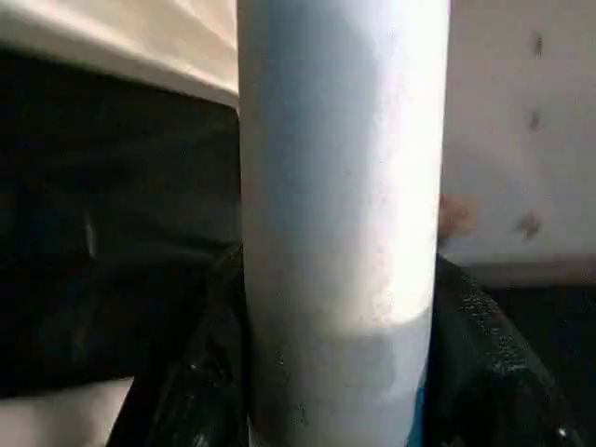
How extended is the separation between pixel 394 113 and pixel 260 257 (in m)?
0.036

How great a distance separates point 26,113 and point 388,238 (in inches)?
7.59

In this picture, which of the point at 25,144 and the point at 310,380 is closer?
the point at 310,380

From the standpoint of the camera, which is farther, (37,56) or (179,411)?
(37,56)

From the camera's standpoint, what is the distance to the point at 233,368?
0.226 ft

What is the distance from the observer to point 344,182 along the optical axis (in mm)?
63

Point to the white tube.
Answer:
[339,187]

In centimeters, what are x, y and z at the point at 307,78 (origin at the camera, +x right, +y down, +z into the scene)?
(0.2, -2.4, 6.0)

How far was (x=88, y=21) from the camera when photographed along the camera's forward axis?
19.3 centimetres

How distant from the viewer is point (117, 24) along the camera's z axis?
21.9 cm

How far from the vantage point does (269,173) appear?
68 millimetres

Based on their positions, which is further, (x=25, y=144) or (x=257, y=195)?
(x=25, y=144)

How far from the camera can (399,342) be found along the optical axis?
7.1 cm

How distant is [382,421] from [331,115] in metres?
0.060

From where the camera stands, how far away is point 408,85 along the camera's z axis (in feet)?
0.203

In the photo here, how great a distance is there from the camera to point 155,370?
6.2cm

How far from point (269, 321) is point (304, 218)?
2.3 centimetres

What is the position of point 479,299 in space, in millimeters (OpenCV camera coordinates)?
(38, 16, 76)
